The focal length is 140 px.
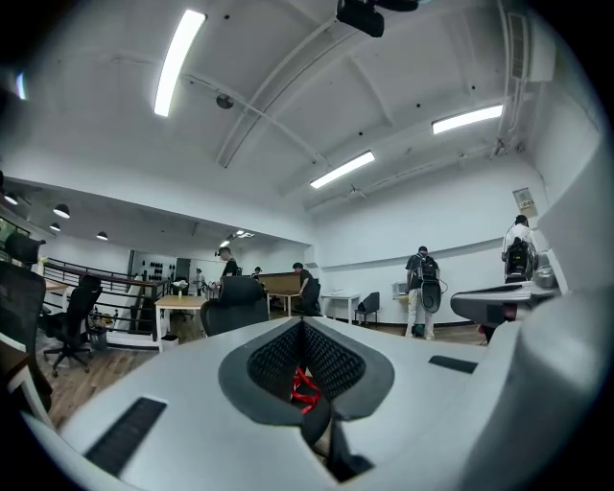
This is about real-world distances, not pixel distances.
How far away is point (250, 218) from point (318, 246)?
6.979 ft

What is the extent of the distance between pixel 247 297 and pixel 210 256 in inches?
221.81

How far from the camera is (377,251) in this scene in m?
3.063

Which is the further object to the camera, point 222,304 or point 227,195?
point 227,195

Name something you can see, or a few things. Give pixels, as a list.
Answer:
- bag (304, 388)

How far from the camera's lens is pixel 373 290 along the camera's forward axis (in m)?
3.063

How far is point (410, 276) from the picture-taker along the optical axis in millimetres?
2014

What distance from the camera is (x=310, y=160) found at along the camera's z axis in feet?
8.953

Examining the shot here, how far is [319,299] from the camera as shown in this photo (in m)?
3.890

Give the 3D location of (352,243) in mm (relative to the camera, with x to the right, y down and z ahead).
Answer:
(1218, -81, 3518)

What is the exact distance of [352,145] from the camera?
7.361ft

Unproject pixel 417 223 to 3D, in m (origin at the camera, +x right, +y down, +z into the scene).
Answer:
(2.337, -0.462, 2.506)

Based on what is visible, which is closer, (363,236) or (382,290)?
(382,290)

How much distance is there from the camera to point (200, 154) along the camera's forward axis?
2229mm

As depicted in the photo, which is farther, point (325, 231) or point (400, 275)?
point (325, 231)

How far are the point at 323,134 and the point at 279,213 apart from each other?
202.5 cm

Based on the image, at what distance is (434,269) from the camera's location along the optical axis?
170.4cm

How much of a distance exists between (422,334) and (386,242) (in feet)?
6.475
